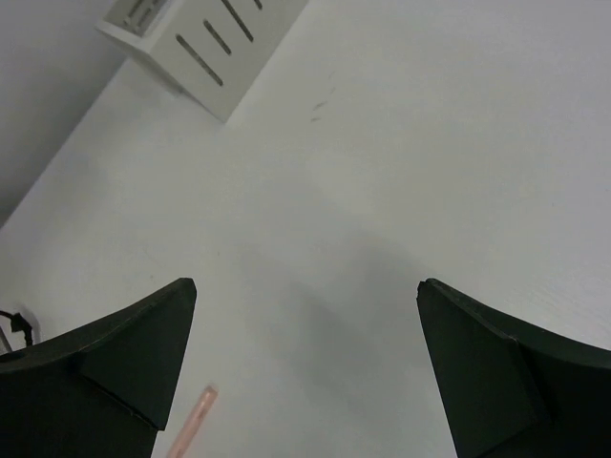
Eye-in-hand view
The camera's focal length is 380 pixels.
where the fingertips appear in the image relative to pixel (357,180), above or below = below
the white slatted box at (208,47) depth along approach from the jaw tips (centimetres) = 32
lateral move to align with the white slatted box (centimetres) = left by 10
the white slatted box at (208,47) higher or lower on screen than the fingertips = higher
